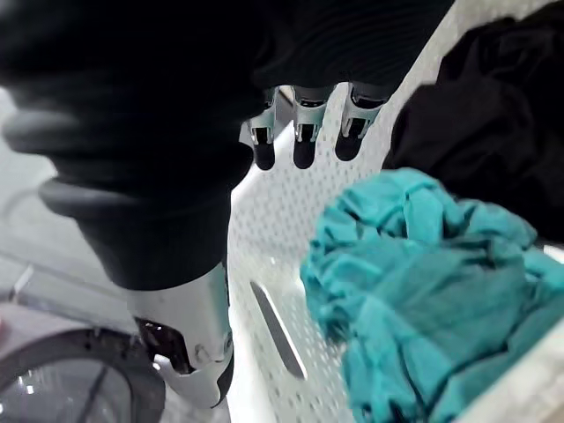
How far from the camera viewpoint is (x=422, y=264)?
0.541ft

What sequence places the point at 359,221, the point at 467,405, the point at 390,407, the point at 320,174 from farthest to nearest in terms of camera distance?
the point at 320,174 → the point at 359,221 → the point at 390,407 → the point at 467,405

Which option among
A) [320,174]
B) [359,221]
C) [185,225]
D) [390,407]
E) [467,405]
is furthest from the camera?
[320,174]

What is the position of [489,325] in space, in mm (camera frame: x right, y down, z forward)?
(105, 51, 129)

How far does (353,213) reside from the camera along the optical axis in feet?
0.755

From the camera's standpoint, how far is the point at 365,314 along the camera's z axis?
16.5 cm

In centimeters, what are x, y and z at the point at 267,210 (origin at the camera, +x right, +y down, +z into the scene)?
(-0.9, -1.4, 31.8)

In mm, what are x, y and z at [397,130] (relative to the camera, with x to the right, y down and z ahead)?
(116, -86, 253)

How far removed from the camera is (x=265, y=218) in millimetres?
318

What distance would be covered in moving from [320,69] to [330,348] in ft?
0.751

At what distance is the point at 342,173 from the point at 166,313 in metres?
0.288

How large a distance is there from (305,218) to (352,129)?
7.42 inches

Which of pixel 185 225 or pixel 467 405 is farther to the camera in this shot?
pixel 467 405

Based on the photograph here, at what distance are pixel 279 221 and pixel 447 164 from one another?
0.578ft

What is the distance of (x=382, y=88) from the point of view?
3.66 inches

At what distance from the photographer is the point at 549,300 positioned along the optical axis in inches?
5.00

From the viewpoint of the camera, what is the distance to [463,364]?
122 millimetres

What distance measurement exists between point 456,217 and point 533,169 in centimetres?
5.9

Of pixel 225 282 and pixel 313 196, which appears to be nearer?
pixel 225 282

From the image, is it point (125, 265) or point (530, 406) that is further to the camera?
point (530, 406)

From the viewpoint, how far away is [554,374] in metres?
0.096

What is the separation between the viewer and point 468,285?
0.473ft
